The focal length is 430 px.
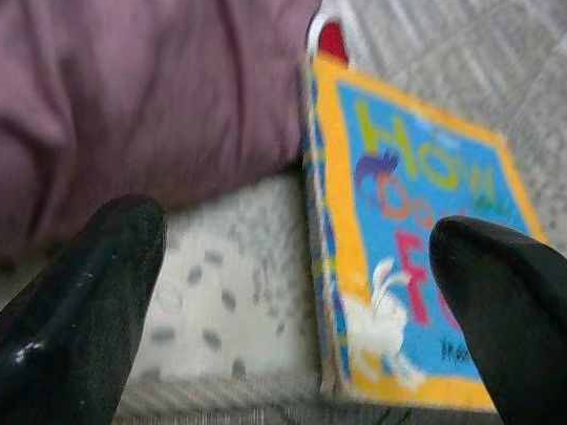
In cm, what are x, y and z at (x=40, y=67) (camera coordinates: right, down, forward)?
(-5.5, -3.3, 9.4)

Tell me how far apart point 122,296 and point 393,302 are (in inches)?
4.87

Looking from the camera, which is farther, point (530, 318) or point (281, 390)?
point (281, 390)

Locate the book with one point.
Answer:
(419,251)

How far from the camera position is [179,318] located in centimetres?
15.5

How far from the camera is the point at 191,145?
0.143m

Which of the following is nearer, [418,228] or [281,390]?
[281,390]

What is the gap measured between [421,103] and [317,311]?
17.4cm

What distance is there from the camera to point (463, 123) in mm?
291

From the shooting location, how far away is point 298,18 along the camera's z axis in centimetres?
26.1

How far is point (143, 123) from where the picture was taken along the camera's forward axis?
0.386 ft

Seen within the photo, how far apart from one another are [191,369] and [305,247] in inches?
3.01

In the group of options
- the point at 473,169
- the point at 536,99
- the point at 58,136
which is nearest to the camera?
the point at 58,136

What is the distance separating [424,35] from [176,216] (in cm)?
33.9

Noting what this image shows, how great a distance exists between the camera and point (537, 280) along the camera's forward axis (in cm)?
6.7

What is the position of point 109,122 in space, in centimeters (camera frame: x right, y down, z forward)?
(-4.4, -2.3, 10.7)

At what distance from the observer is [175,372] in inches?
5.63

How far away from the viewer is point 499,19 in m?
0.529
